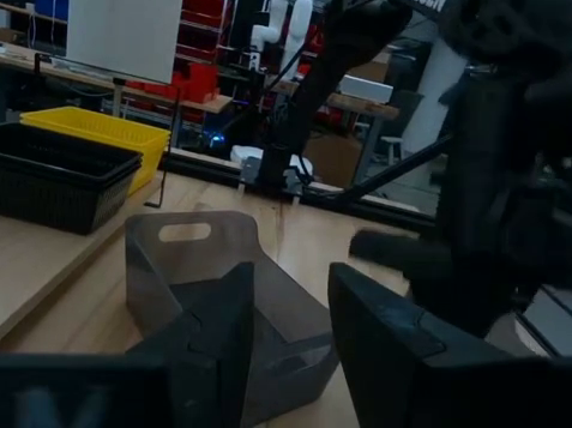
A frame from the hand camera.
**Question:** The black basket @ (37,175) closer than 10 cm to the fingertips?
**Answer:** nope

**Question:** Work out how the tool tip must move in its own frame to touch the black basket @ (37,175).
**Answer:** left by 21.0 cm, down by 2.8 cm, forward by 23.6 cm

